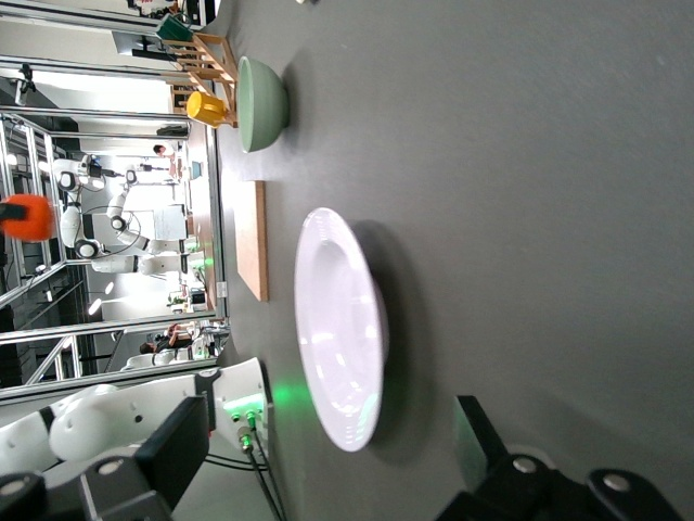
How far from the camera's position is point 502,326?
225 mm

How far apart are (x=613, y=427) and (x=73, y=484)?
18.9 cm

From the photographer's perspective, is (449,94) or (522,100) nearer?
(522,100)

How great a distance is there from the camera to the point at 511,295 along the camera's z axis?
217 millimetres

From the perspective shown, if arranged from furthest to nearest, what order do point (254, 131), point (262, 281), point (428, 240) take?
1. point (262, 281)
2. point (254, 131)
3. point (428, 240)

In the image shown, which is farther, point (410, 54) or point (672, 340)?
point (410, 54)

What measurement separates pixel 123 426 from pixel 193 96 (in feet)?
2.495

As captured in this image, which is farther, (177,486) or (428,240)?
(428,240)

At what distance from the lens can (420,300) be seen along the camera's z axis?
0.301m

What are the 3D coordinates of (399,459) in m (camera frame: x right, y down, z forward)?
(0.041, 0.163, 0.345)

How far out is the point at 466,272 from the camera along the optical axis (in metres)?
0.250

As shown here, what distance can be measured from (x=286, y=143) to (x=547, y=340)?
1.648ft

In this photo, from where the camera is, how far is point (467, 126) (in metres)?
0.240

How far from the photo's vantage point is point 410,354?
319mm

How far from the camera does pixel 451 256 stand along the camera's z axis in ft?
0.863

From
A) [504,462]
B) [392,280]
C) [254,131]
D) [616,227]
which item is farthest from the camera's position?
[254,131]

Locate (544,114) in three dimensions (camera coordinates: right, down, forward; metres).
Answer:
(0.089, -0.067, 0.190)

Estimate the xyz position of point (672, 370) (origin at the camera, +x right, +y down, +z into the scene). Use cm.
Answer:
(11.4, 3.8, 14.7)

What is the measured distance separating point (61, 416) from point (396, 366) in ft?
2.455

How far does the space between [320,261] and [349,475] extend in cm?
24.1

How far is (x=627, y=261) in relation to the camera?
16.0 centimetres

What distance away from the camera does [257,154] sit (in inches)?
32.32

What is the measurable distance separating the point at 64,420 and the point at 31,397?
74.4cm
